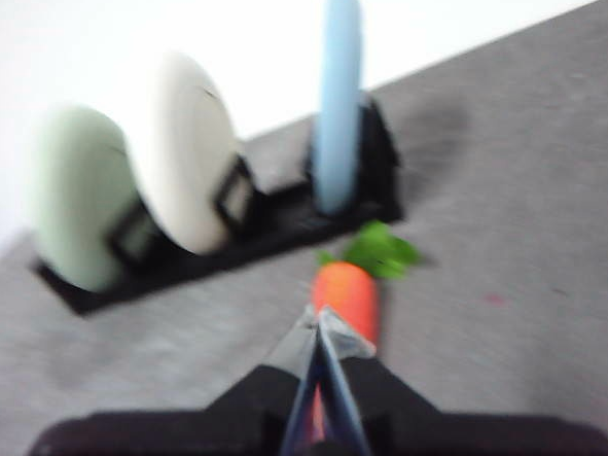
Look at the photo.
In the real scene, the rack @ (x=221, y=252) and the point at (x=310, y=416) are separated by 36.9 cm, point to point.
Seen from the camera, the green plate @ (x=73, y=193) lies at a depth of 44.5 cm.
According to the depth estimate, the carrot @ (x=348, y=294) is 31.5 cm from the camera.
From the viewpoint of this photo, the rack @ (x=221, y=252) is 46.8 cm away.
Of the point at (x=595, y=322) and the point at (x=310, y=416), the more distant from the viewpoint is the point at (x=595, y=322).
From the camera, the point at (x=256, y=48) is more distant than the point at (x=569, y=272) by 45.8 cm.
